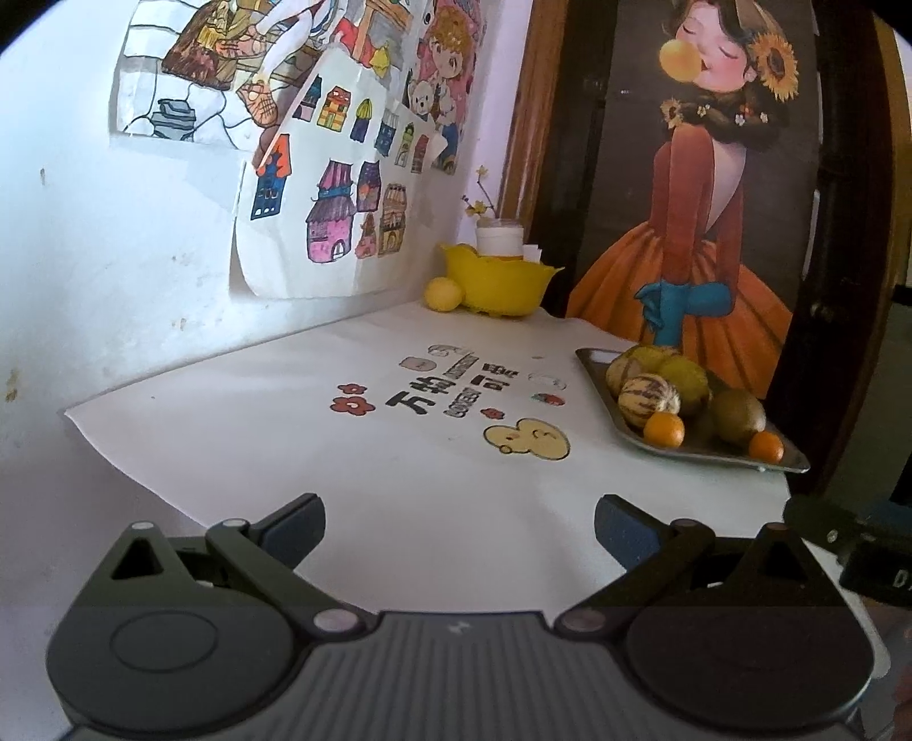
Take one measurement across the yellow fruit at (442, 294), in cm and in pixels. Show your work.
Physical size ~ 5.9 cm
Edges: (426, 286), (460, 303)
Size in the image = sqrt((460 - 426)**2 + (303 - 286)**2) = 38 px
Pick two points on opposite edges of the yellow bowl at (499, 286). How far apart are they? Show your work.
Physical size ~ 16.5 cm
Edges: (447, 272), (542, 296)
Size in the image = sqrt((542 - 447)**2 + (296 - 272)**2) = 98 px
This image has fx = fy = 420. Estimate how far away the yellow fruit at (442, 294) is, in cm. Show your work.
Distance from the camera = focal length * physical size / size in the image = 420 * 5.9 / 38 = 65.2 cm
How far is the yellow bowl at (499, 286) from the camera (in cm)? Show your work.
Distance from the camera = focal length * physical size / size in the image = 420 * 16.5 / 98 = 70.7 cm
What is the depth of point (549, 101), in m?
0.680
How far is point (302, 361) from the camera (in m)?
0.344
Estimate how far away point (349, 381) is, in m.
0.327
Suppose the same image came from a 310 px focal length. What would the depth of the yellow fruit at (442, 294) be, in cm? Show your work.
Distance from the camera = focal length * physical size / size in the image = 310 * 5.9 / 38 = 48.1 cm
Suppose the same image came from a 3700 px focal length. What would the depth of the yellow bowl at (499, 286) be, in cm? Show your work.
Distance from the camera = focal length * physical size / size in the image = 3700 * 16.5 / 98 = 623.0 cm
